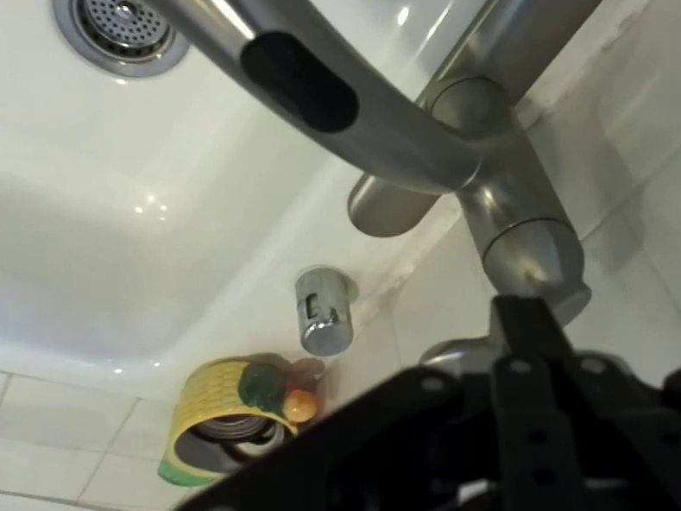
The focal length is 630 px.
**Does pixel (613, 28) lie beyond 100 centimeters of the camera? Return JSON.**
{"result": false}

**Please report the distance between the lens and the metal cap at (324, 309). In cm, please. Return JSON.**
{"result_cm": 50.8}

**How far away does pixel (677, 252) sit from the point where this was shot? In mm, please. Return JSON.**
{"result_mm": 311}

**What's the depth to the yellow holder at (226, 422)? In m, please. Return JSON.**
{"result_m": 0.615}

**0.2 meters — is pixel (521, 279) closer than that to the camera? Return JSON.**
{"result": false}

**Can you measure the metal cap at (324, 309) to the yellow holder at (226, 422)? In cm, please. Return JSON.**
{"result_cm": 18.4}

